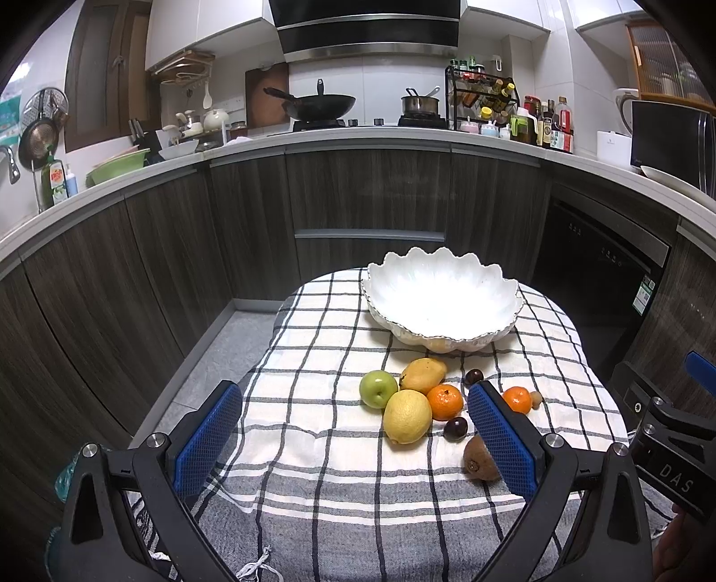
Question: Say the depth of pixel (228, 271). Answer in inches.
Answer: approx. 47.8 in

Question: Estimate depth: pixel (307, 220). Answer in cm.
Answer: approx. 103.3 cm

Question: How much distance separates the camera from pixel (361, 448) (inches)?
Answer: approx. 11.3 in

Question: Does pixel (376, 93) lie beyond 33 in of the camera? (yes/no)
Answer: yes

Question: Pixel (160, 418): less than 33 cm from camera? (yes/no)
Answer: no

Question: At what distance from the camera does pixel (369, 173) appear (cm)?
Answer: approx. 89.7 cm

